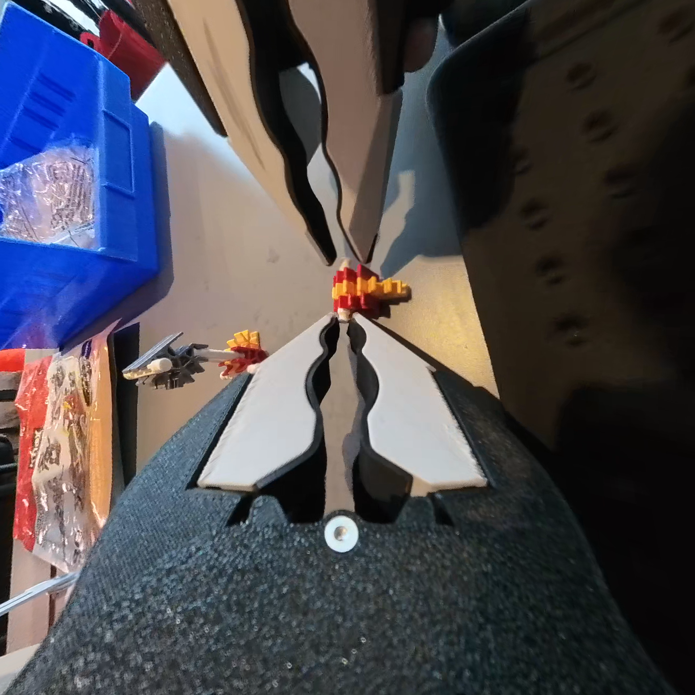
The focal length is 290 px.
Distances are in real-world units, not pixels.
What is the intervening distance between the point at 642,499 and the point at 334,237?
170 millimetres

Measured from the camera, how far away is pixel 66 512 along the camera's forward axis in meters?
0.325

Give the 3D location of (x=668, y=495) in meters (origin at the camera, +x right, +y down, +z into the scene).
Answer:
(0.089, 0.041, 0.081)

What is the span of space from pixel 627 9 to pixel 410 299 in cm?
11.8

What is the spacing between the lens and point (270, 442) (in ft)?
0.237

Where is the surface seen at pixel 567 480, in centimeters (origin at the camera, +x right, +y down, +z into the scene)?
(7.0, 4.2, 9.3)

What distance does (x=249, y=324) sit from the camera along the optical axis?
0.675 ft

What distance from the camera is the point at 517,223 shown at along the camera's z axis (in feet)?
0.351

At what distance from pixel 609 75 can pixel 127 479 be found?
1.327 ft

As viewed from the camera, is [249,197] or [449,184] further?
[249,197]

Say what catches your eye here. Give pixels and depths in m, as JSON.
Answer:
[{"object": "grey table", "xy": [233, 225], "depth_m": 0.226}, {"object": "black dimpled mat", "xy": [582, 225], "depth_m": 0.097}, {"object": "printed plastic bag", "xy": [64, 432], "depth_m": 0.340}, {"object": "blue bin", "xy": [67, 180], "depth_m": 0.282}]

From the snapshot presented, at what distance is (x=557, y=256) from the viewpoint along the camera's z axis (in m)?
0.100

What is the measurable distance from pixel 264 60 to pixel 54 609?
55.3 cm

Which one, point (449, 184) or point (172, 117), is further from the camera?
point (172, 117)

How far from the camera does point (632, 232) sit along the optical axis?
0.296 feet

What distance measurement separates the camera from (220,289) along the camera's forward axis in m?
0.227

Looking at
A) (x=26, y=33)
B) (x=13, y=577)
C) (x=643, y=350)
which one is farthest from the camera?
(x=13, y=577)

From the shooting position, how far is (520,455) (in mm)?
69
